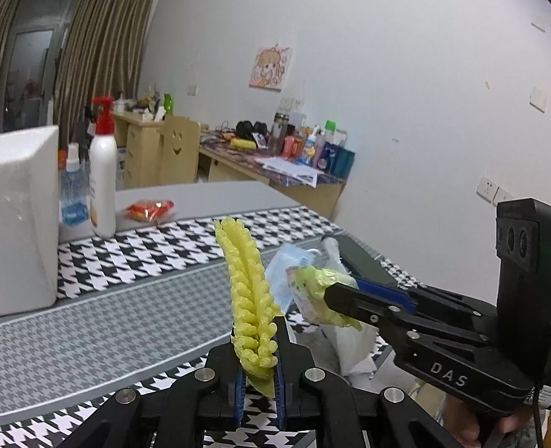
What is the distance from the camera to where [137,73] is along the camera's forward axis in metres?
2.794

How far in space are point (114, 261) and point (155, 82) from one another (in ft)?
10.165

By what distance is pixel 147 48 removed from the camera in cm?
261.2

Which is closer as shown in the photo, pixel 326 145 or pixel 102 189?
pixel 102 189

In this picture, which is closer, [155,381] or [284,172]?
[155,381]

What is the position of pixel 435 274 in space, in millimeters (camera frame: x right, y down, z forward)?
(743, 205, 1016)

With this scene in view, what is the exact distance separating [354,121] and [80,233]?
1232 millimetres

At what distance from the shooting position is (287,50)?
52.88 inches

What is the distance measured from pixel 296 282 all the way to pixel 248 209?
0.367m

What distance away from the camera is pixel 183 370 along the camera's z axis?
0.186m

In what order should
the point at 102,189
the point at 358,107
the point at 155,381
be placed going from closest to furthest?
the point at 155,381
the point at 102,189
the point at 358,107

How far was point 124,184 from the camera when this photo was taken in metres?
1.944

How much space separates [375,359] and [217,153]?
92.7 cm

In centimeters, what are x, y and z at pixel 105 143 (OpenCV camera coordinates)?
(-21.4, -11.2, 26.9)

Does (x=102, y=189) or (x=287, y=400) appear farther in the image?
(x=102, y=189)

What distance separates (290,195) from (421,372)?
2.750ft

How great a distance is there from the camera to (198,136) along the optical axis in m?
1.025

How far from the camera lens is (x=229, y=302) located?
282 millimetres

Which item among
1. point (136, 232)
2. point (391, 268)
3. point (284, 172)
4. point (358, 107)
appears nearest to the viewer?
point (136, 232)

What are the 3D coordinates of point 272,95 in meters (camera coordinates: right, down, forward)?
(-0.008, -0.811, 1.482)

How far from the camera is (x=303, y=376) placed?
0.070 meters

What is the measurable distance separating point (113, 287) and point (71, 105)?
3570 millimetres

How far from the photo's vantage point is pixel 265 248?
16.23 inches
